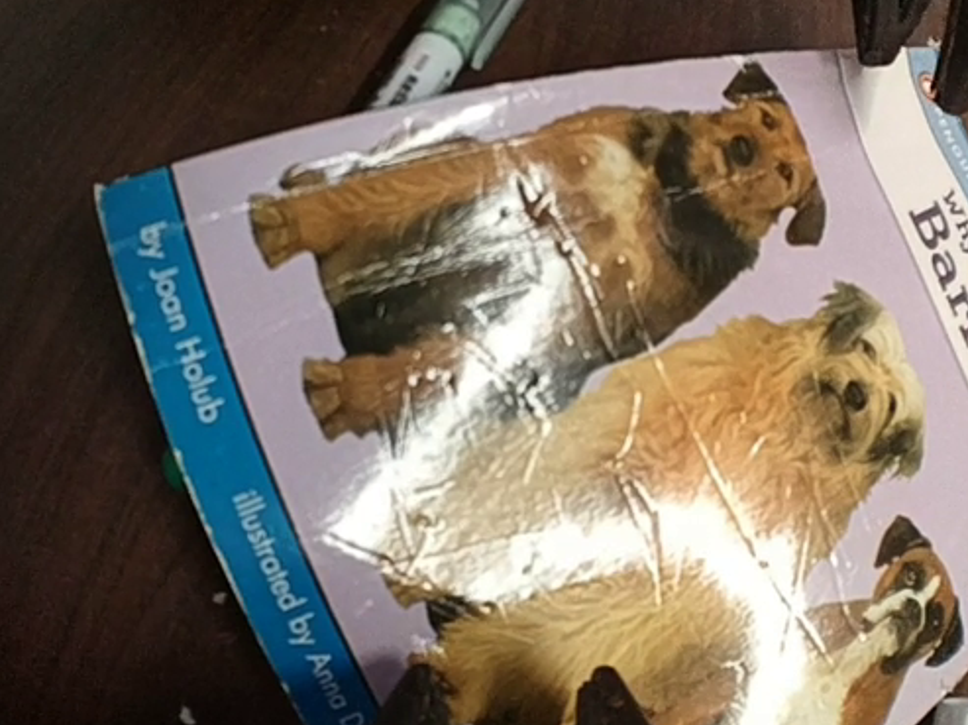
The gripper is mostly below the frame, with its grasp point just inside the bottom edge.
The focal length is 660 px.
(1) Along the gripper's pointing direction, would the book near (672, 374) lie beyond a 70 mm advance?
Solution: No.
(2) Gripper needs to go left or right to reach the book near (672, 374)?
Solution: right
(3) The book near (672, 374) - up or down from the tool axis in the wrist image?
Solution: up
